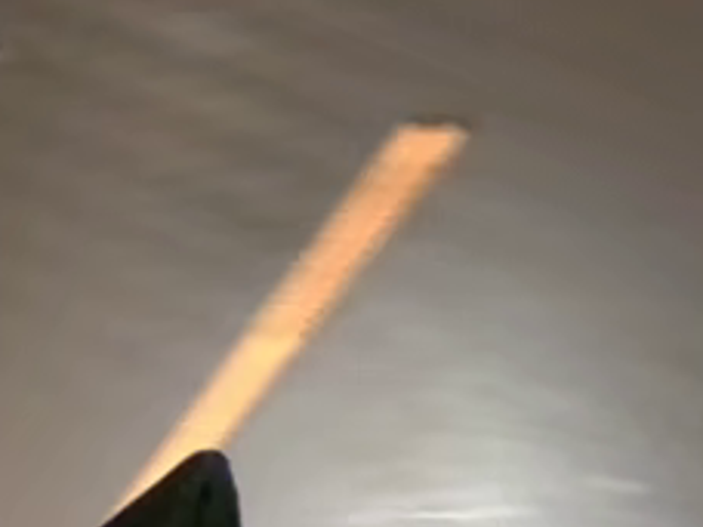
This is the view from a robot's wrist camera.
**Question:** please estimate depth for the point at (402, 87)
(a) 0.127 meters (b) 0.265 meters
**Answer:** (b) 0.265 meters

**Question:** the camera and the point at (66, 35) less than 0.1 meters apart?
(a) No (b) Yes
**Answer:** (a) No

**Question:** In this picture, how far from the camera is the point at (235, 334)?
(a) 0.063 meters (b) 0.136 meters (c) 0.293 meters (d) 0.631 meters
**Answer:** (c) 0.293 meters

**Question:** Need depth of the point at (4, 269) from the camera.
(a) 0.323 meters (b) 0.166 meters (c) 1.228 meters (d) 0.630 meters
**Answer:** (a) 0.323 meters

